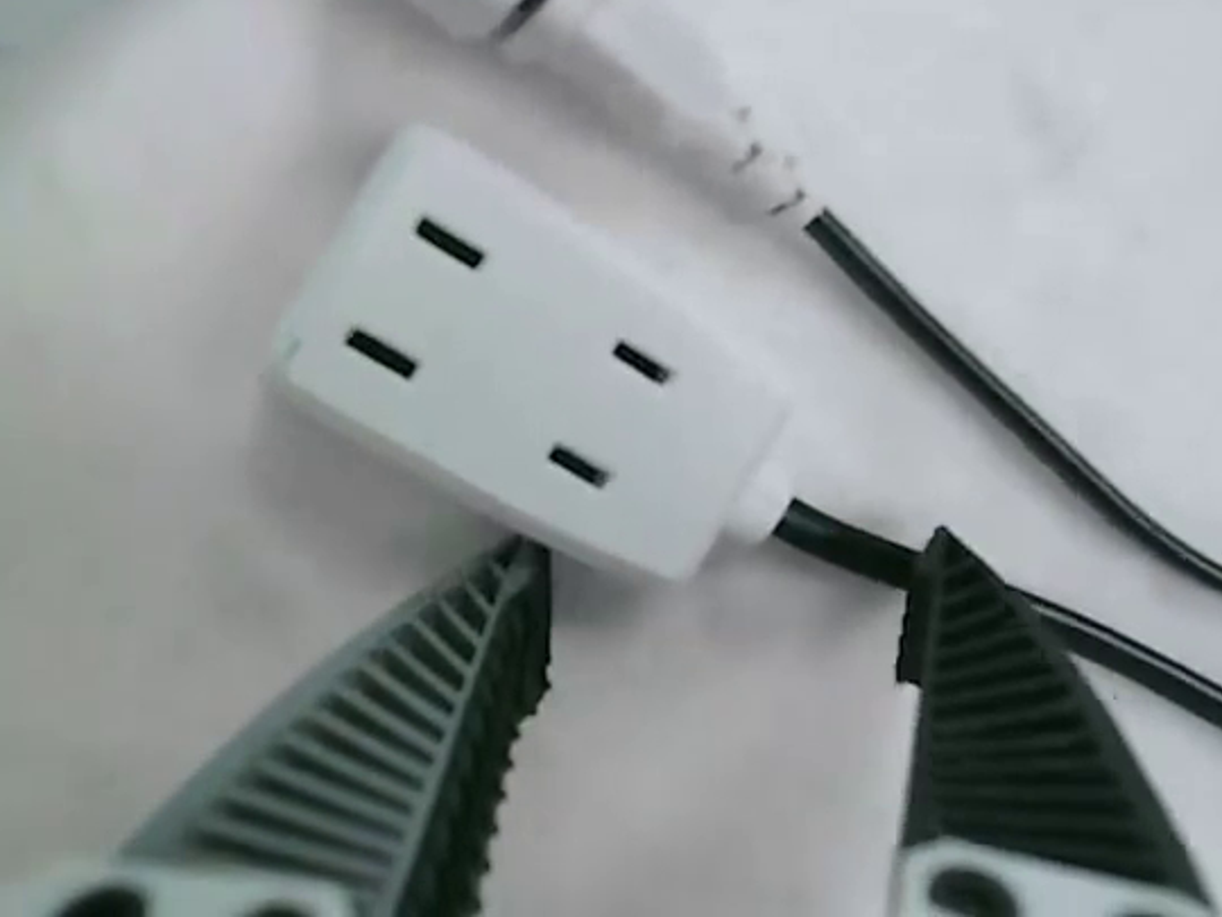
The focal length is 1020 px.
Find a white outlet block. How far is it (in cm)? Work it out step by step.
Location: (528, 386)
Edges: (332, 245), (781, 518)
Size in pixels = sqrt((781 - 332)^2 + (518 - 245)^2) = 525 px
Actual size ≈ 5.5 cm
Depth = focal length * actual size / size in pixels = 1020 * 5.5 / 525 = 10.7 cm
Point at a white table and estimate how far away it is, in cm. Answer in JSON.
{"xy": [1105, 35], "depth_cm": 12.2}
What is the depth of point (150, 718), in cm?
11.6
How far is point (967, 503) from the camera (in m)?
0.12
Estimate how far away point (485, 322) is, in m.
0.10
